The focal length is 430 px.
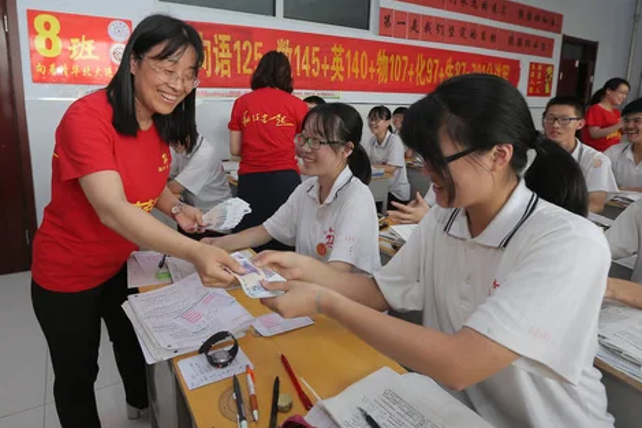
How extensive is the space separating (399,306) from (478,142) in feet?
1.78

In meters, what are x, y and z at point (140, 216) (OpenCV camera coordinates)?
(-0.47, 0.01, 1.10)

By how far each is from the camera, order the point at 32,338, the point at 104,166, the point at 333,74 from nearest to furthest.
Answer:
1. the point at 104,166
2. the point at 32,338
3. the point at 333,74

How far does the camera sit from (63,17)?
2.99m

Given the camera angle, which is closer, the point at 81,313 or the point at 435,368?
the point at 435,368

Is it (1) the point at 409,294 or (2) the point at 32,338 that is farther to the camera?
(2) the point at 32,338

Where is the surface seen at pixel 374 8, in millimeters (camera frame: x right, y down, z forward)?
(581, -2213, 4540)

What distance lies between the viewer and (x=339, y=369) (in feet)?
3.20

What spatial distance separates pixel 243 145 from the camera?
2776 millimetres

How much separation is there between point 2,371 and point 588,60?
826 centimetres

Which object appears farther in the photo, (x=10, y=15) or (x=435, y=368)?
(x=10, y=15)

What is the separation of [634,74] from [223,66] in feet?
23.9

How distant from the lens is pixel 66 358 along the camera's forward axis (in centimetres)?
130

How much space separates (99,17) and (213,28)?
0.89 metres

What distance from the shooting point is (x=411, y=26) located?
483cm

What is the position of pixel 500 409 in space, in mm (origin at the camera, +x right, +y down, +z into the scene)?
(396, 430, 968)

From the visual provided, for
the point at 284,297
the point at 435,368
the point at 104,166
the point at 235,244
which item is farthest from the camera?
the point at 235,244

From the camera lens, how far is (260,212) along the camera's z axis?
8.96 ft

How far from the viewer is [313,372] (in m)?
0.97

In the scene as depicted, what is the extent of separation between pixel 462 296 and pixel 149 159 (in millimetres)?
989

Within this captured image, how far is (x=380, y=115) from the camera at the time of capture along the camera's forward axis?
438cm

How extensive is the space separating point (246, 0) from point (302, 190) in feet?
9.18

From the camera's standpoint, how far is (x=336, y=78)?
4.45m
